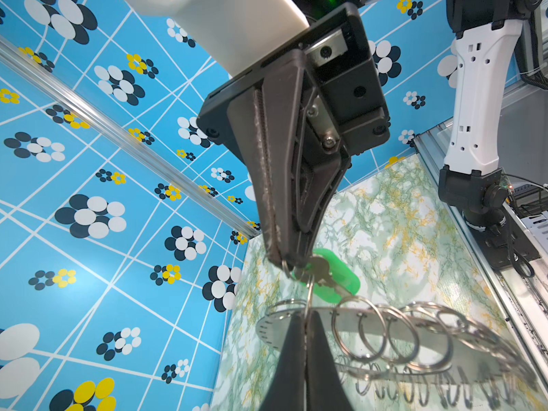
Checking the surface at (490, 72) against the surface at (105, 325), the one with less depth is the surface at (490, 72).
Checking the surface at (523, 246) against the surface at (106, 376), the one with less depth is the surface at (523, 246).
Checking the surface at (511, 151) against the surface at (432, 175), the one with less depth is the surface at (511, 151).
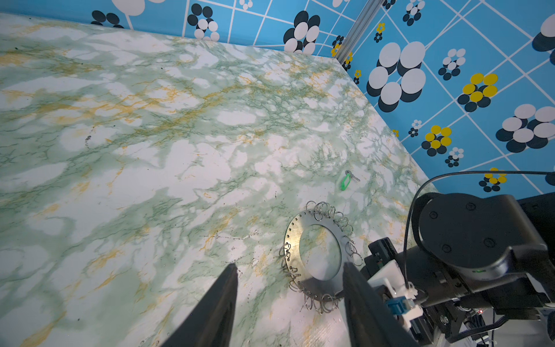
Checking the surface at (312, 115) against the surface at (318, 249), the one with less depth is the surface at (318, 249).
Checking the surface at (377, 185) against the surface at (341, 206), the one with less depth is the surface at (341, 206).
Checking the surface at (238, 252) against the surface at (358, 84), the one with less depth is the surface at (238, 252).
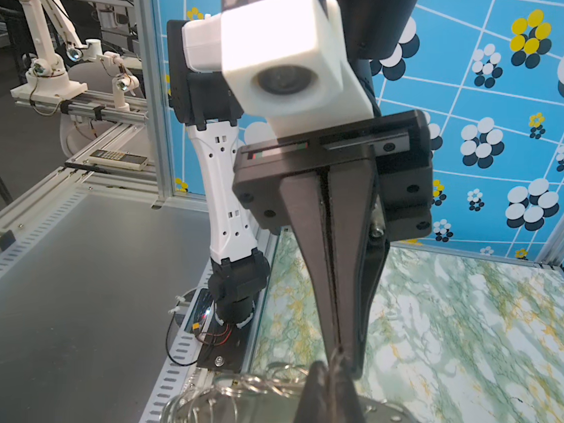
Checking the surface at (271, 20) against the surface at (505, 159), the one with less depth is the surface at (271, 20).
Checking the surface at (439, 8) against the surface at (335, 257), the one with less depth is the surface at (335, 257).
Checking the surface at (266, 10) against the surface at (465, 147), the one with less depth is the surface at (266, 10).
